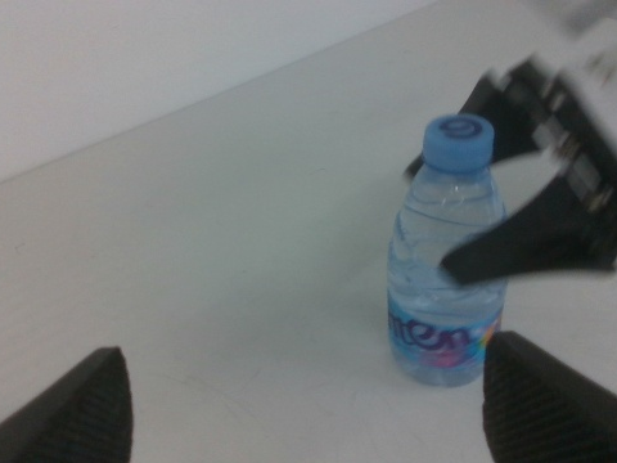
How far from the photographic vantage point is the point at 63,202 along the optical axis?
0.583 metres

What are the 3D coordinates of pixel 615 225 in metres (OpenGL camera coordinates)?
(0.124, 0.002, -0.240)

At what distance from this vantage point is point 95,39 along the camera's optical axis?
1.894 feet

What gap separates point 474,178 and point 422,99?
0.405 metres

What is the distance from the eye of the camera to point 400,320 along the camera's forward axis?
331mm

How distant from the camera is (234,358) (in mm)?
395

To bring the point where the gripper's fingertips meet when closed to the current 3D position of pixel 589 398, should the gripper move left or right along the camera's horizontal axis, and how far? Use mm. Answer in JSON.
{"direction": "right", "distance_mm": 41}

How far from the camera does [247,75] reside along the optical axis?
69.6 centimetres

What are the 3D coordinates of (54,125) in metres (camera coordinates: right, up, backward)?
(-0.259, 0.108, -0.591)

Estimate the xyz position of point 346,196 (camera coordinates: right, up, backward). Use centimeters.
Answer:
(3.5, 3.2, -53.3)

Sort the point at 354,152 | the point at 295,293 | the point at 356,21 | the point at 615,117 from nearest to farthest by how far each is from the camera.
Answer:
1. the point at 615,117
2. the point at 295,293
3. the point at 354,152
4. the point at 356,21

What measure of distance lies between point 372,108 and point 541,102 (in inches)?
15.02

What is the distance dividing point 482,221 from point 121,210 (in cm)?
38.4

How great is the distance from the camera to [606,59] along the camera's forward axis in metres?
0.255

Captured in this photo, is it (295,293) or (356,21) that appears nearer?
(295,293)

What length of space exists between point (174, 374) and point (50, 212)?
0.270 m

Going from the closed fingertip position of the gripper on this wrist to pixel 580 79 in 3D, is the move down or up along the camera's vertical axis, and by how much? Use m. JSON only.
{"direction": "up", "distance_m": 0.099}

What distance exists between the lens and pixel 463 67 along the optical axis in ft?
2.285

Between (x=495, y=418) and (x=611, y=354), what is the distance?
0.295 metres

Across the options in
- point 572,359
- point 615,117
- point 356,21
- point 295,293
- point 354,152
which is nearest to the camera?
point 615,117

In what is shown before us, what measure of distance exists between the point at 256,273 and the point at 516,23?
0.536 metres

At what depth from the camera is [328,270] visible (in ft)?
1.498

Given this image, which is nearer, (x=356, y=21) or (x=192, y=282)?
(x=192, y=282)

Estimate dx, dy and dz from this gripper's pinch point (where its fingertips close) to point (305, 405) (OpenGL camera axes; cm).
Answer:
(-0.3, -7.6, -23.9)

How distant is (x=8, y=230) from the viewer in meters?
0.556

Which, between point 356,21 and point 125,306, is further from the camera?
point 356,21

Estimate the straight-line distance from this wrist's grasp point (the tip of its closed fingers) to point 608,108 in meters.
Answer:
0.201
